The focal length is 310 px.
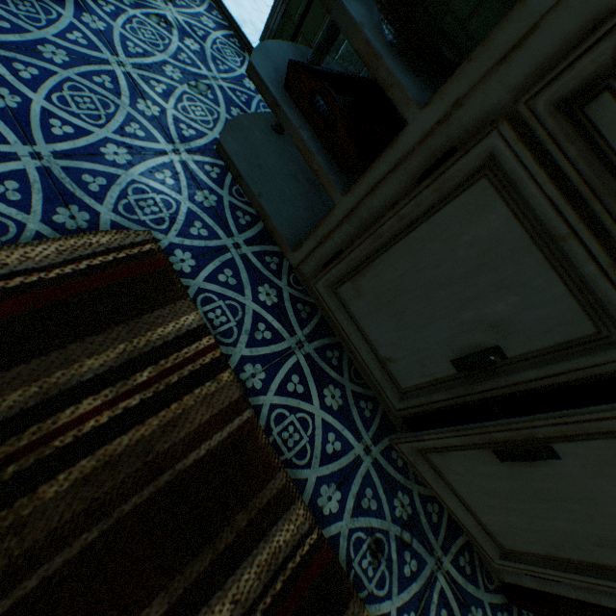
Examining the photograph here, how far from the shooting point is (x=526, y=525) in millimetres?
874

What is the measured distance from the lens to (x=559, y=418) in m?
0.65

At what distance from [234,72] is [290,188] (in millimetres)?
883

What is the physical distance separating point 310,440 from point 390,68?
104 centimetres

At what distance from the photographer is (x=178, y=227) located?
1.06 metres

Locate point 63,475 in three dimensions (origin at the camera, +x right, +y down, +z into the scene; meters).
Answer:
(-0.51, 0.35, 0.64)

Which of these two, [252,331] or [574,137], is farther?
[252,331]

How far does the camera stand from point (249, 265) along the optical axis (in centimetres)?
116

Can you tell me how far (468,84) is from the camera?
0.63 metres

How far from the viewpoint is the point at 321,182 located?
95 cm

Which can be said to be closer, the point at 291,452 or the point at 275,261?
the point at 291,452

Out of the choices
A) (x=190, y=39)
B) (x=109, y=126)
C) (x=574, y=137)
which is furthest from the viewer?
(x=190, y=39)

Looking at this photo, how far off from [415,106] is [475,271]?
1.35 feet

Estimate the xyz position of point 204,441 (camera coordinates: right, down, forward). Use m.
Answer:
(-0.27, 0.34, 0.79)

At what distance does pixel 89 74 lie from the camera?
1129 mm

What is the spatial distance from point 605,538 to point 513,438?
339 millimetres

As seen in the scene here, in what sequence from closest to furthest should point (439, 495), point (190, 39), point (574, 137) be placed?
point (574, 137) < point (439, 495) < point (190, 39)

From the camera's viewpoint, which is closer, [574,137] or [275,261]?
[574,137]

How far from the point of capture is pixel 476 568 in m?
1.13

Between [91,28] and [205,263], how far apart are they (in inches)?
43.4

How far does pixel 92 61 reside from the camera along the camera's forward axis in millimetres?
1164

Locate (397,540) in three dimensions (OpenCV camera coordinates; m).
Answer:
(0.30, 0.76, 1.01)

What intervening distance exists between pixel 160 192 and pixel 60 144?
0.98ft
